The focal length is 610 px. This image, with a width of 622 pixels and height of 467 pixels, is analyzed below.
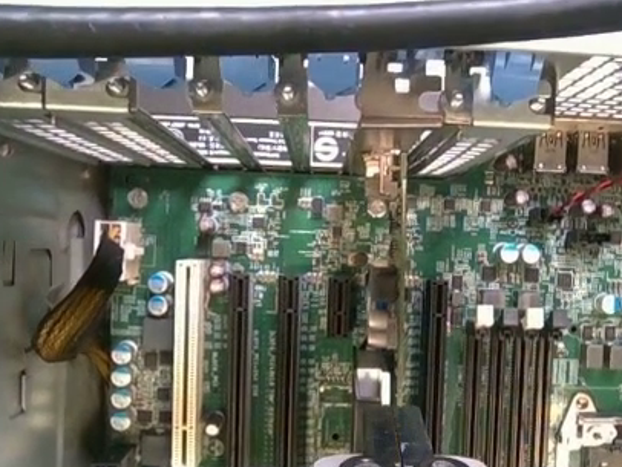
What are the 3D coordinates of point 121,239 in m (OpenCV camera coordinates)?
(-0.072, 0.003, 0.234)

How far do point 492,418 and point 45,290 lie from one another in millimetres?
185

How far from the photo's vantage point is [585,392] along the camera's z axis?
0.253 metres

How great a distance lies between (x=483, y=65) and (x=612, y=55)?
4.0 cm

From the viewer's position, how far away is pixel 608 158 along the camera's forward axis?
0.809ft

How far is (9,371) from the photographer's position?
0.630 ft

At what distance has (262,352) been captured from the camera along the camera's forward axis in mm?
255

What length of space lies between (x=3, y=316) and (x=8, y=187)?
39 mm

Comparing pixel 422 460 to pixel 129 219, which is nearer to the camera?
pixel 422 460

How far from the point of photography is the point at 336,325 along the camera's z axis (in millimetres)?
249

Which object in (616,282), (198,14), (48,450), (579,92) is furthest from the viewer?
(616,282)

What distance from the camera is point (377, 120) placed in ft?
0.496

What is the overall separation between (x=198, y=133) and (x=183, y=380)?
0.362 feet

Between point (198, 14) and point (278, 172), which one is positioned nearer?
point (198, 14)

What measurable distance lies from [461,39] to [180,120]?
0.083m

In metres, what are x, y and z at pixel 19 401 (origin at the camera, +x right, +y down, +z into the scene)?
(-0.095, 0.055, 0.198)

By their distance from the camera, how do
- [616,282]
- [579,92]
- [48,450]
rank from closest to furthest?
[579,92], [48,450], [616,282]

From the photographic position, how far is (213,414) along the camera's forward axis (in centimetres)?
25.4

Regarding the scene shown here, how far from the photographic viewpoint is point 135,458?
24.9 centimetres

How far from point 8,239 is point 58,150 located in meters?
0.035

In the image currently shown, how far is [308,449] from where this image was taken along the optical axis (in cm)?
25.4

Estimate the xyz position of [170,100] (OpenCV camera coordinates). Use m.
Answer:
(-0.034, -0.032, 0.151)

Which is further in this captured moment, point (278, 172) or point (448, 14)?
point (278, 172)
